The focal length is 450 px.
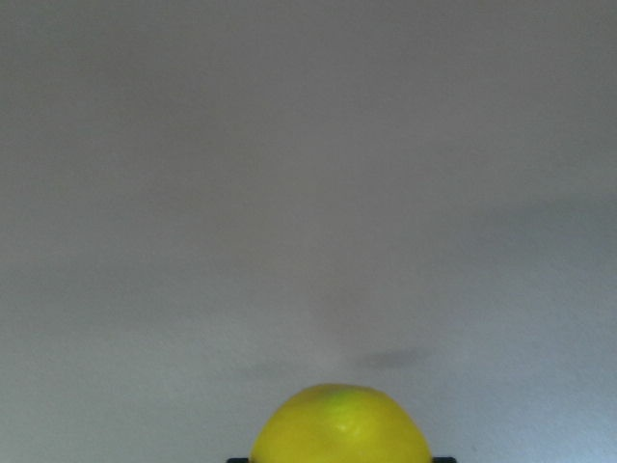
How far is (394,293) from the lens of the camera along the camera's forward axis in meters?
0.18

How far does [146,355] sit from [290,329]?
2.73 inches

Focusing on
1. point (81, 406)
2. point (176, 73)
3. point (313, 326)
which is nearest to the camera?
point (176, 73)

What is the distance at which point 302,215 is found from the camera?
16.7 cm

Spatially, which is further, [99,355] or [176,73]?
[99,355]

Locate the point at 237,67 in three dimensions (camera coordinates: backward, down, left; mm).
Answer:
(-144, -54, 23)

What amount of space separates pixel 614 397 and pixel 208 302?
0.18 meters

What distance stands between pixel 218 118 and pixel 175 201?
0.121 ft

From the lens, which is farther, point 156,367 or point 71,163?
point 156,367

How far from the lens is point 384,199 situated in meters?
0.16

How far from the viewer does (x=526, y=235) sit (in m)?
0.16

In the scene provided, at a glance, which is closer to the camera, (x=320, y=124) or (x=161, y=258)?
(x=320, y=124)

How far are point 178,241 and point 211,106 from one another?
56 mm

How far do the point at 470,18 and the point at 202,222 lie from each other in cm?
11.3

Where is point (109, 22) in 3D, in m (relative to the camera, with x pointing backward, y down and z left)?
(-0.142, -0.067, 0.063)

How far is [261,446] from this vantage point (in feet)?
0.43

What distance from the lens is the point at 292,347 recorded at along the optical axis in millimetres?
195

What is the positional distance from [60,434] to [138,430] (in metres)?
0.04

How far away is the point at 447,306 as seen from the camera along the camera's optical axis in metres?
0.18

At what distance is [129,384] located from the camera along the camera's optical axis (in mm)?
213

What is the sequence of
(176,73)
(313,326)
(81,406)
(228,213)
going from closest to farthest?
1. (176,73)
2. (228,213)
3. (313,326)
4. (81,406)

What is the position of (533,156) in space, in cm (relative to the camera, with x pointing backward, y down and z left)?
(-14.9, -2.6, -7.5)

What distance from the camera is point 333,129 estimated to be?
151 millimetres
